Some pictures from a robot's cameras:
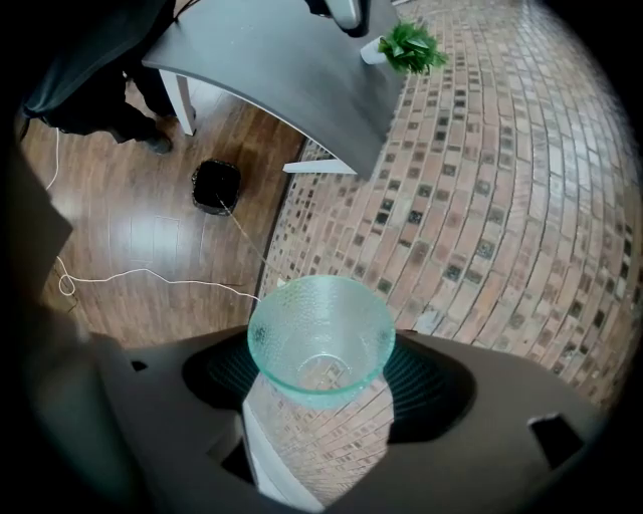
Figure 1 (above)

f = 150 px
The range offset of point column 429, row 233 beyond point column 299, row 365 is 0.321 metres.
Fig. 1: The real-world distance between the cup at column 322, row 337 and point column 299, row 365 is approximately 0.029 metres.
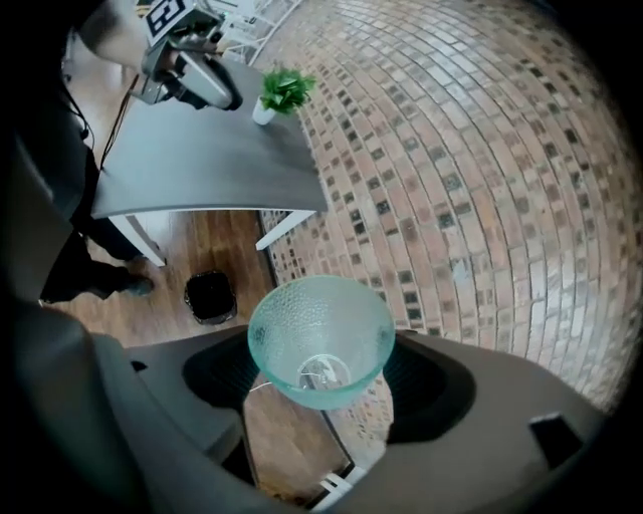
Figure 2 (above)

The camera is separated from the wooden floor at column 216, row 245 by 0.965 metres.
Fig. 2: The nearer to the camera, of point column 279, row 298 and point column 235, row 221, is point column 279, row 298.
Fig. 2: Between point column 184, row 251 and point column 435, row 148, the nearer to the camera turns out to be point column 435, row 148.
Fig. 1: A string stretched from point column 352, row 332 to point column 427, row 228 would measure 0.475 metres.
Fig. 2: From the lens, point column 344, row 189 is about 0.610 metres away.
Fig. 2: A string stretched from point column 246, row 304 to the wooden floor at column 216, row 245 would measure 0.476 metres.
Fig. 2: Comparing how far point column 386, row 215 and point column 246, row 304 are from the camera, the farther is point column 246, row 304.
